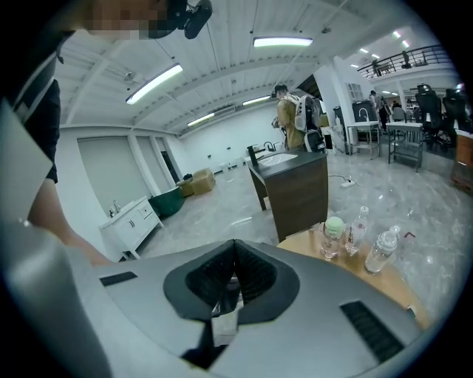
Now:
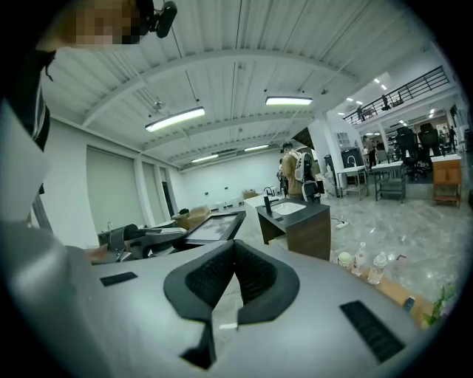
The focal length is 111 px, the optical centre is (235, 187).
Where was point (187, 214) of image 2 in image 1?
[190, 179]
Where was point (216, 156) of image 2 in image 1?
[212, 115]
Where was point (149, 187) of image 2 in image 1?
[149, 159]
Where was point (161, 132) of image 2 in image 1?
[146, 101]
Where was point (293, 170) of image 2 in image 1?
[292, 118]
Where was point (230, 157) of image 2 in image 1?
[228, 114]
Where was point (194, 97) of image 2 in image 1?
[169, 56]
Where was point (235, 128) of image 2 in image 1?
[227, 80]
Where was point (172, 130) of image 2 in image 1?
[156, 96]
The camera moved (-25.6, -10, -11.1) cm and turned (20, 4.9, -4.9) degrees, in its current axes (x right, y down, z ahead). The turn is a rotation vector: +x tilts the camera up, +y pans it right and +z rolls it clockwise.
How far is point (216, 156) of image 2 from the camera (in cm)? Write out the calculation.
In image 1: (212, 115)
Lens distortion: too large to triangulate
Depth by eye ~ 459.4 cm
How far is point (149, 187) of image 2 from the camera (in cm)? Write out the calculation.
In image 1: (149, 159)
Lens distortion: too large to triangulate
Depth by eye ~ 312.8 cm
